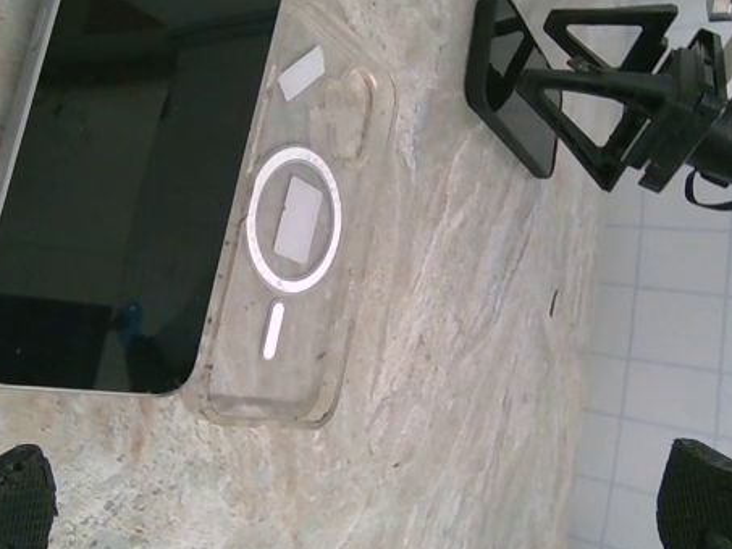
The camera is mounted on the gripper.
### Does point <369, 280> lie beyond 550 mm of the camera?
No.

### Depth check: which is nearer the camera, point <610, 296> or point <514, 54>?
Point <514, 54> is nearer the lens.

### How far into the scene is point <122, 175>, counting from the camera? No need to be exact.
166 mm from the camera.

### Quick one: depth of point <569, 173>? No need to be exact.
Around 537 mm.

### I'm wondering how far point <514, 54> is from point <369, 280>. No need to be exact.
Close to 187 mm.

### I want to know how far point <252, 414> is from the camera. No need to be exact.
Around 229 mm.

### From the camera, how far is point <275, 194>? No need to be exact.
Around 230 mm.

